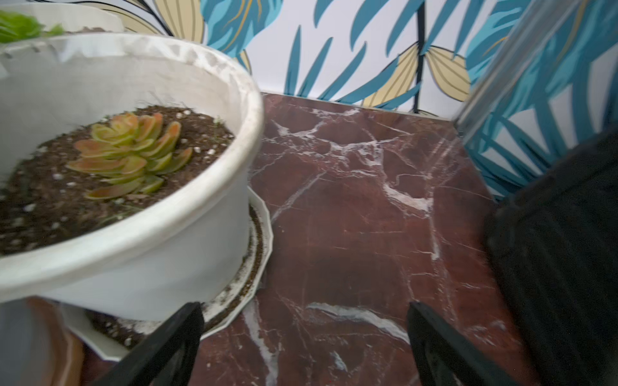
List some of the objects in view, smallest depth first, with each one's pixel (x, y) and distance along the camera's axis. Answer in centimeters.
white plastic plant pot: [188, 245]; 10.8 cm
green succulent plant: [131, 154]; 12.2 cm
white plant saucer: [231, 300]; 18.7 cm
white plastic plant pot: [72, 17]; 21.3 cm

